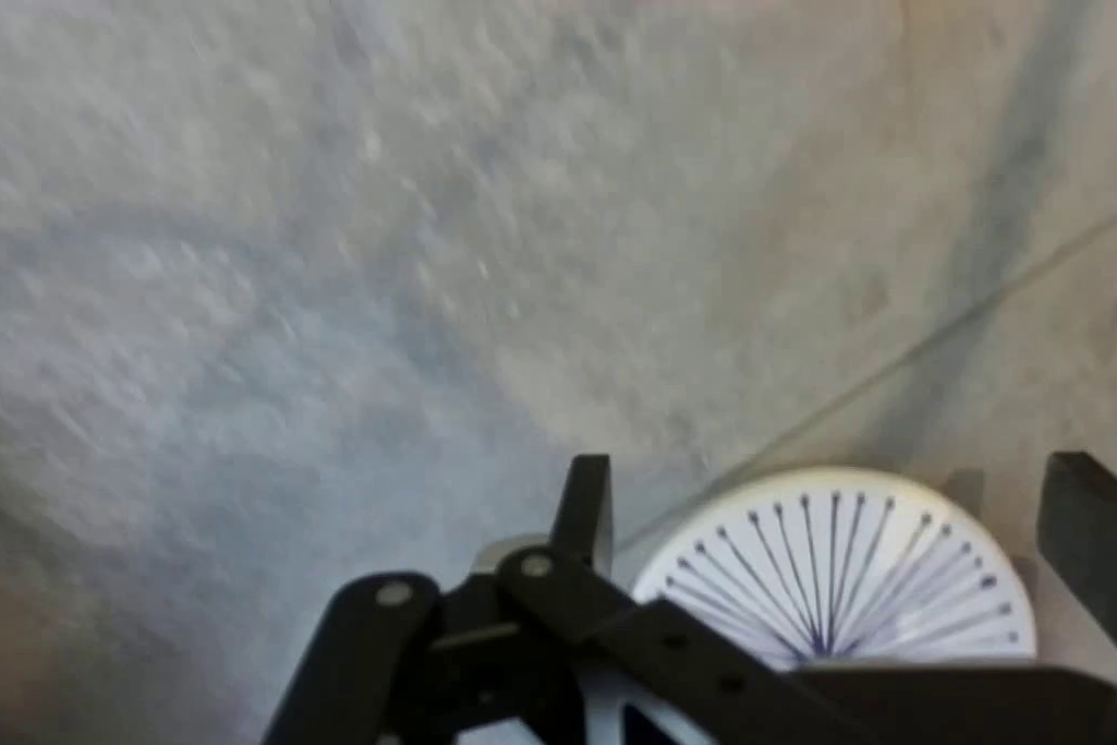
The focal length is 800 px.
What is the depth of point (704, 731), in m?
0.08
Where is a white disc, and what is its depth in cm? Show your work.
Location: (833, 578)
Edges: (636, 578), (1006, 558)
Size in pixels = sqrt((1006 - 636)^2 + (578 - 558)^2) = 371 px
Real size ≈ 8.6 cm
Depth = focal length * real size / size in pixels = 800 * 8.6 / 371 = 18.5 cm
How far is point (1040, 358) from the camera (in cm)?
17.9
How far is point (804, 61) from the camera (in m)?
0.16
